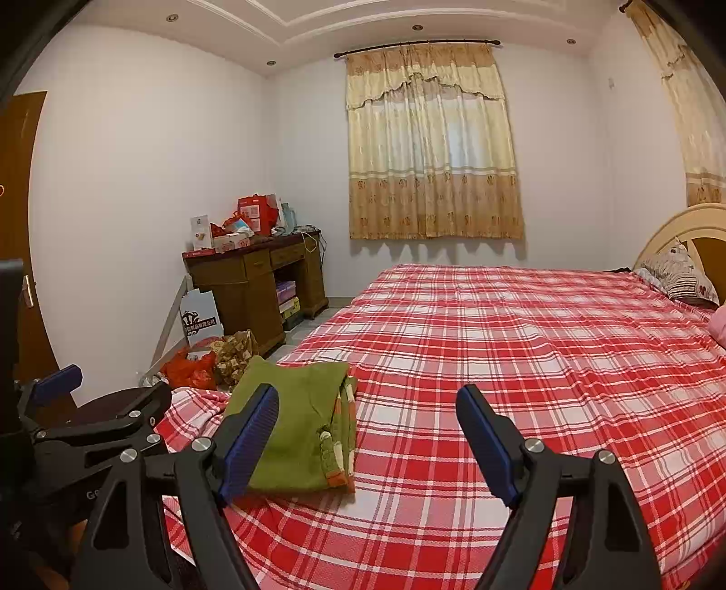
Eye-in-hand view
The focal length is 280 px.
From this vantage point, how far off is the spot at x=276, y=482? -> about 26.0 centimeters
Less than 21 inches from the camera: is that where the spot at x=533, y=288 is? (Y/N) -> N
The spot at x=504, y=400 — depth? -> about 39.7 centimeters
